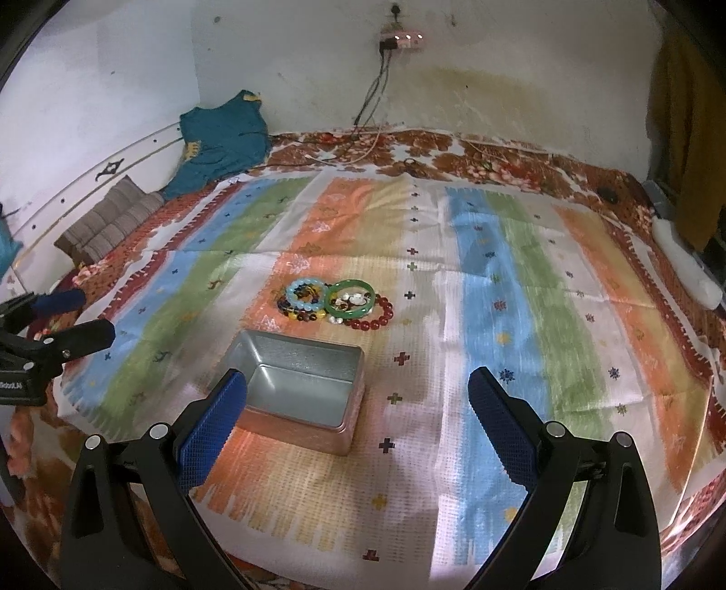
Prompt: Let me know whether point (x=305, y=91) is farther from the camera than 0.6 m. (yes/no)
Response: Yes

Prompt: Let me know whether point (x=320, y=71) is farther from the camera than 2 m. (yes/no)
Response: No

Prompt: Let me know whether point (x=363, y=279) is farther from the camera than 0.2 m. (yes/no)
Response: Yes

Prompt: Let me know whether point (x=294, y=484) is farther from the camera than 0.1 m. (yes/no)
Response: Yes

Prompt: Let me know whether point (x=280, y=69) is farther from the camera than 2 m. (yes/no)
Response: No

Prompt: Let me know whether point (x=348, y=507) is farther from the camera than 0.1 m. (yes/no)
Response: Yes

